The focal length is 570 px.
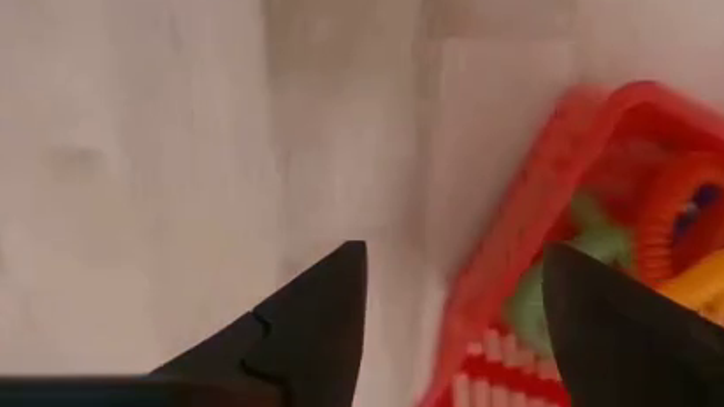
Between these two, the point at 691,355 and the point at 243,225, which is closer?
the point at 691,355

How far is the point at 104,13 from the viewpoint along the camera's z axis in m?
0.166

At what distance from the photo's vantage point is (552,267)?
0.327ft

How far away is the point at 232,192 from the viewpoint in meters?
0.191

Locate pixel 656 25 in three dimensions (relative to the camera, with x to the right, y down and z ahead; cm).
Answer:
(8.9, -5.4, 16.2)

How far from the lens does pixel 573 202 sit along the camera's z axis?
16.9cm

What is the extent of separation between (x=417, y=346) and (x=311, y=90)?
0.346 feet

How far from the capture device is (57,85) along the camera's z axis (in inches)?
6.94

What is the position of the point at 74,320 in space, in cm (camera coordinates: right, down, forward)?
(-10.2, 4.1, 21.6)

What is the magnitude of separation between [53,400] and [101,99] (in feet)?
0.520

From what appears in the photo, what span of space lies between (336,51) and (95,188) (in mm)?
90

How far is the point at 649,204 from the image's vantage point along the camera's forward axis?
0.156m

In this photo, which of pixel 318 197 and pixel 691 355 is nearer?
pixel 691 355

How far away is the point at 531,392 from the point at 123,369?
15.0 cm

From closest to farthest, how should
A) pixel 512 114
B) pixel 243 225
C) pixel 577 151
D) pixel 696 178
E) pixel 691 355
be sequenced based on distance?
pixel 691 355 < pixel 577 151 < pixel 696 178 < pixel 512 114 < pixel 243 225

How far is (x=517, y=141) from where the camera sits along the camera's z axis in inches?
7.10

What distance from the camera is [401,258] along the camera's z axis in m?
0.201

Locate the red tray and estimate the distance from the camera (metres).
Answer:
(698, 285), 0.151 metres
